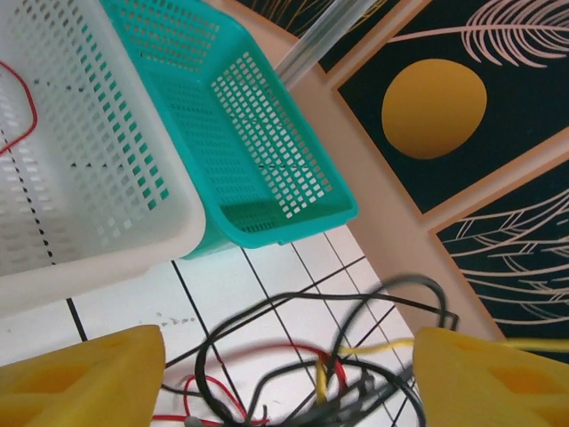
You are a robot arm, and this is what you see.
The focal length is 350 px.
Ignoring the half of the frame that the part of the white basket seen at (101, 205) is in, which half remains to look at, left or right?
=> right
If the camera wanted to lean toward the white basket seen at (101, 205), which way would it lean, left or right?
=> left
